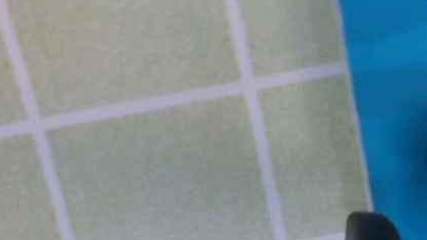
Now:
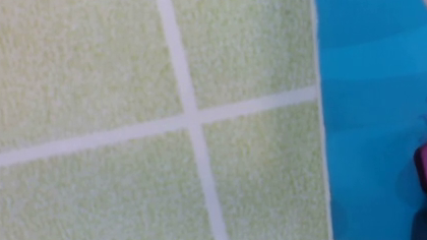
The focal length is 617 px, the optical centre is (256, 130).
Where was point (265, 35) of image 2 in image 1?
[316, 10]
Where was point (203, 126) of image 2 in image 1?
[259, 92]
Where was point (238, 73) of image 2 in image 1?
[291, 44]
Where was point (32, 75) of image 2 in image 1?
[109, 43]
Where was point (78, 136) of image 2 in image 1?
[148, 99]
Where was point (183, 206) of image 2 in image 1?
[238, 164]
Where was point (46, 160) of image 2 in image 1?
[118, 119]
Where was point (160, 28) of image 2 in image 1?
[222, 3]
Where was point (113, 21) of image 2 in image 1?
out of view
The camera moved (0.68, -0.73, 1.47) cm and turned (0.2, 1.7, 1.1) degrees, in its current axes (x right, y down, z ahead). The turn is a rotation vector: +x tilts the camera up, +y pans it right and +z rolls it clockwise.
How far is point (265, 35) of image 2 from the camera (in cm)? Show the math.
Match in image 1: (316, 10)
Lens distortion: small
Without the rotation = (316, 10) rotated by (-0.2, -1.7, -1.1) degrees = (295, 12)
Parallax in x = 295 - 265 = 30 px
Pixels from centre = 295 - 256 = 39 px
Depth = (focal length * move right - pixels from centre * move ahead) / parallax = (617 * 0.68 - 39 * 1.47) / 30 = (419.56 - 57.33) / 30 = 362.23 / 30 = 12.1 cm
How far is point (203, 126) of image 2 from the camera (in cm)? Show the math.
Match in image 1: (259, 92)
Lens distortion: small
Without the rotation = (259, 92) rotated by (-0.2, -1.7, -1.1) degrees = (240, 94)
Parallax in x = 240 - 203 = 37 px
Pixels from centre = 240 - 256 = -16 px
Depth = (focal length * move right - pixels from centre * move ahead) / parallax = (617 * 0.68 - (-16) * 1.47) / 37 = (419.56 - (-23.52)) / 37 = 443.08 / 37 = 12.0 cm
